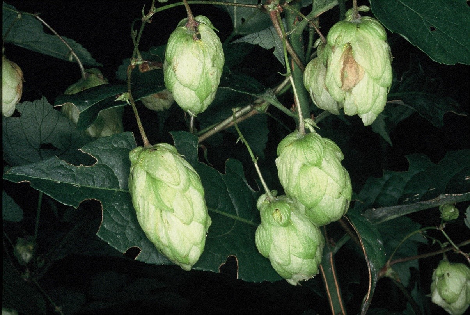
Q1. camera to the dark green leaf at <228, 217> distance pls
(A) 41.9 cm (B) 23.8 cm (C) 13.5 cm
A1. (B)

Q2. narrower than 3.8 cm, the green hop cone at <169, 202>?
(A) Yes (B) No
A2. (A)

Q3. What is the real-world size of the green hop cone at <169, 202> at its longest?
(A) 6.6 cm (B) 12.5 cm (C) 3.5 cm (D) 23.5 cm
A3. (C)

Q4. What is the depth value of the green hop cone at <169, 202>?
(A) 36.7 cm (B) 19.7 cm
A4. (B)

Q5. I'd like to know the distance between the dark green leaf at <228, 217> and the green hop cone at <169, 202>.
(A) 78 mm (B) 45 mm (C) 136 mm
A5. (B)

